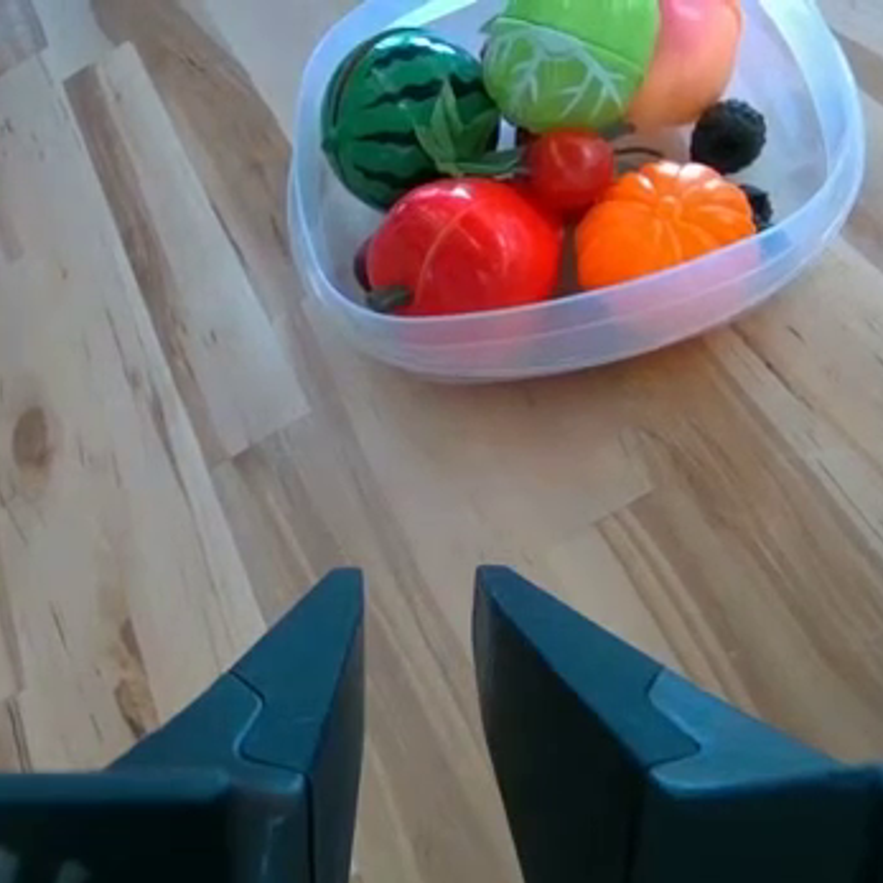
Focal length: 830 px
[request] how much to move the arm left or right and up or down so it lines up with the tupperware
[reply] Go 0.067 metres right and 0.007 metres up.
[request] To grab the orange ball at [670, 215], do I steer left or right?
[reply] Right, that's it.
[request] Along the gripper's pointing direction, how far is the fingertip plane from the orange ball at [670, 215]?
[reply] 0.170 metres ahead.
[request] How much further along its pointing direction must the tool tip go to reach the level of the striped green ball at [388, 80]?
[reply] 0.214 metres in the pointing direction.
[request] What advance is still needed to bring the fingertips level with the tupperware?
[reply] About 0.153 metres.
[request] In the wrist camera image, does the gripper need to move up or down to point straight at the striped green ball at [388, 80]?
[reply] Shift up.
